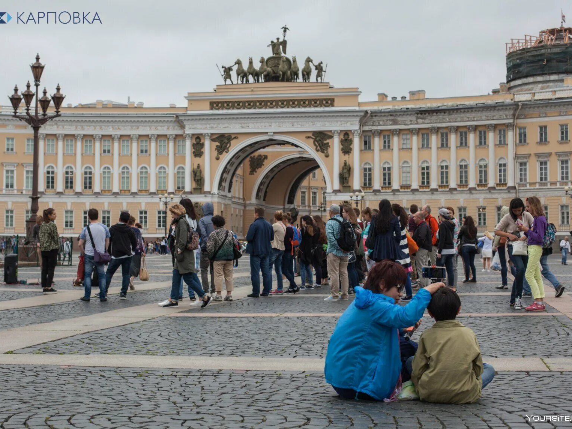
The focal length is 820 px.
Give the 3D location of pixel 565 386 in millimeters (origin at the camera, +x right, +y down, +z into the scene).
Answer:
(2335, 1440, 6869)

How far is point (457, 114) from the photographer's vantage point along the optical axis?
66.7 meters

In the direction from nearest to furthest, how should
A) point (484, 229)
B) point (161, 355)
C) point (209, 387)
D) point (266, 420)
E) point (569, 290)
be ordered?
point (266, 420) → point (209, 387) → point (161, 355) → point (569, 290) → point (484, 229)

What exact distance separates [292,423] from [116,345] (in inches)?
176

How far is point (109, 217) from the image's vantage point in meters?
71.8

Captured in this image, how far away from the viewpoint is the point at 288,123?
225 ft

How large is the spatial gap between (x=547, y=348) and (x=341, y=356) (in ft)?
12.2

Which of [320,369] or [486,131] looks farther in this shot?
[486,131]

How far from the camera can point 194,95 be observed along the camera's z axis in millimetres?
70005

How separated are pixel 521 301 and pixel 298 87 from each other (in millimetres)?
56545

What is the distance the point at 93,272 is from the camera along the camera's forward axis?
20.8 meters

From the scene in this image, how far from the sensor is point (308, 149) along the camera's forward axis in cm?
6887

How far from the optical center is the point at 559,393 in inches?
258

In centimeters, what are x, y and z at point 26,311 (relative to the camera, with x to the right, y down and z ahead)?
(-447, 167, 1419)

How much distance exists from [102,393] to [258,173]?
70677 mm

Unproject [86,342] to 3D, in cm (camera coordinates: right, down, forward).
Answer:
(-241, 155, 992)

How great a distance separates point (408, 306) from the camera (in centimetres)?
621

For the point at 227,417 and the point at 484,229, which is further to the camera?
the point at 484,229

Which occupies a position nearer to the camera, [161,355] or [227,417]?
[227,417]

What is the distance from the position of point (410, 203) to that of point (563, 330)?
5709 centimetres

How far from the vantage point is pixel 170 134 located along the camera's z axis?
233 ft

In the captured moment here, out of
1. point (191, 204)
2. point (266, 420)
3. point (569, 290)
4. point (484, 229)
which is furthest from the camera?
point (484, 229)

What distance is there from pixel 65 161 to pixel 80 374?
66685 mm
